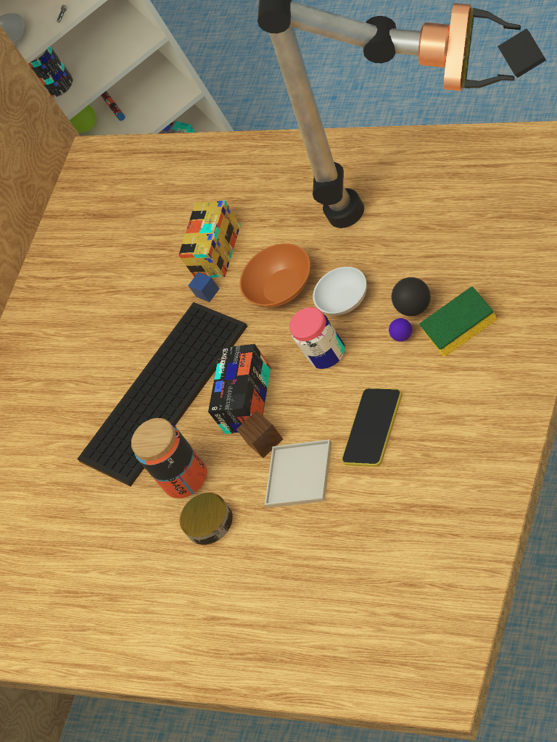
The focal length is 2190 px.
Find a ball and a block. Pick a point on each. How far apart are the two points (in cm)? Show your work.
Ball: pixel (410, 296), depth ~ 369.1 cm
Block: pixel (521, 53), depth ~ 354.6 cm
Difference in the image plane ~ 42.5 cm
Depth difference = 369.1 - 354.6 = 14.5 cm
Straight-line distance = sqrt(difference in the image plane**2 + depth difference**2) = sqrt(42.5**2 + 14.5**2) = 44.9 cm
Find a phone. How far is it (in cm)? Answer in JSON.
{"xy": [372, 427], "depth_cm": 363.2}
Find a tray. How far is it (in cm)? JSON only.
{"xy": [298, 474], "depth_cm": 364.5}
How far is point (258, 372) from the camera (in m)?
3.754
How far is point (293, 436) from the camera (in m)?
3.699
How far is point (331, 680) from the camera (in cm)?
339.7
